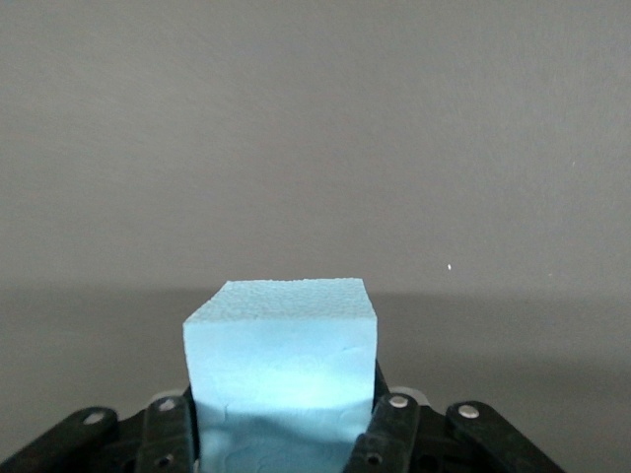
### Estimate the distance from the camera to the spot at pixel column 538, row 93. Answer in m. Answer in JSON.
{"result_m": 0.25}

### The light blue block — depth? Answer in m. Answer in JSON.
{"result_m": 0.12}

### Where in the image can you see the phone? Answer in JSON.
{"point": null}

